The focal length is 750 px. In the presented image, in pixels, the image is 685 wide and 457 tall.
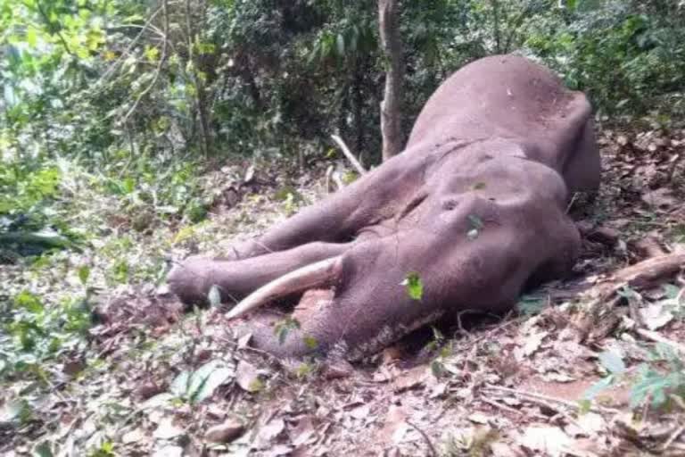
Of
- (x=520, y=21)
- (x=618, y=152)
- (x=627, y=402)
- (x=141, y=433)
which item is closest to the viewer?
(x=627, y=402)

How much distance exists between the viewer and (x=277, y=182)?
651cm

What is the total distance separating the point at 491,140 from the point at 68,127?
5.59 meters

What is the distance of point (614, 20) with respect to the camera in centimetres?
689

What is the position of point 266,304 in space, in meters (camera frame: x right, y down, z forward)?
(-0.34, 0.34, 3.35)

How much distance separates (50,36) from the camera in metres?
7.41

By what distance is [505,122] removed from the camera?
13.0 ft

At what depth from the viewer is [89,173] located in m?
7.29

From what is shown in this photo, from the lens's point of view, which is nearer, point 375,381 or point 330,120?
point 375,381

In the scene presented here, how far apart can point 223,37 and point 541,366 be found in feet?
16.5

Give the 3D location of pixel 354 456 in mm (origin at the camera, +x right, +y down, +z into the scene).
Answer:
(39, 739, 2438)

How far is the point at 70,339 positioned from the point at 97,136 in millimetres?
4648

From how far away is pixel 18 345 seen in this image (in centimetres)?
342

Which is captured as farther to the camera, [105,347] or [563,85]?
[563,85]

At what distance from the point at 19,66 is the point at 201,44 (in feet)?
9.64

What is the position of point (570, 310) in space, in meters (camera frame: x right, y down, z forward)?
(0.90, 0.32, 2.96)

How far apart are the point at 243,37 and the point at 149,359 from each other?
13.7 feet

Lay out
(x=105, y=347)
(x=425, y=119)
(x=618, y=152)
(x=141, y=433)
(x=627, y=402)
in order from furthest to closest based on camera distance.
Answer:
(x=618, y=152) > (x=425, y=119) > (x=105, y=347) > (x=141, y=433) > (x=627, y=402)

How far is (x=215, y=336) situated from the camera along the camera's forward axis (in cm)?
319

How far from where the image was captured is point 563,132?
4.04 metres

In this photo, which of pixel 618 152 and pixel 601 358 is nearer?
pixel 601 358

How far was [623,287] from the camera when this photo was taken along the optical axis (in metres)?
2.99

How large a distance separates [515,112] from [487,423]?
2.13m
